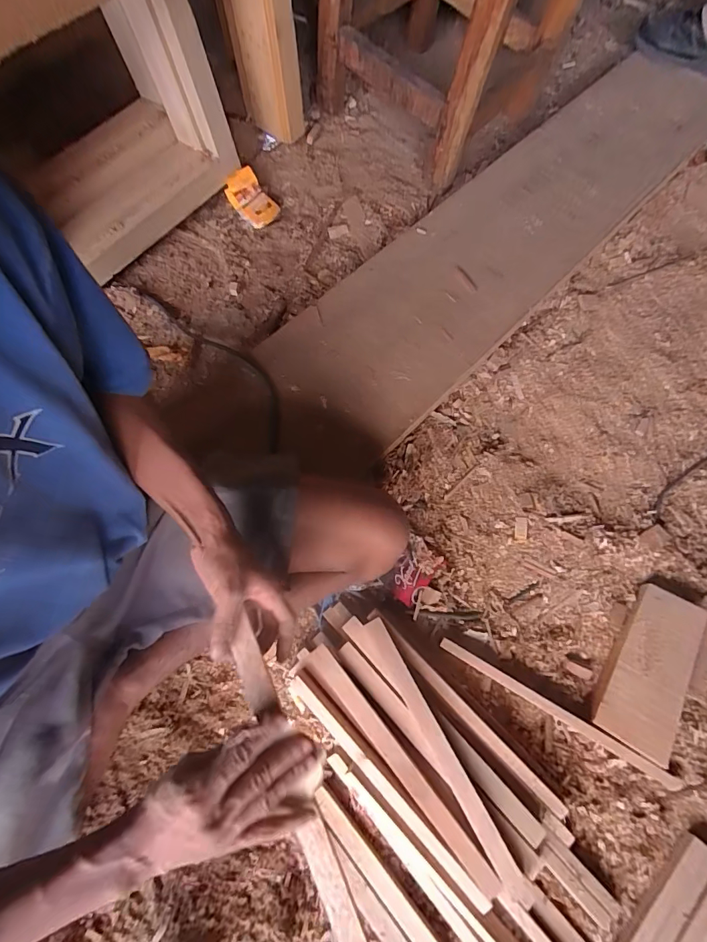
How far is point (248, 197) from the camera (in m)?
0.800
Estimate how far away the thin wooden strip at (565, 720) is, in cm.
59.5
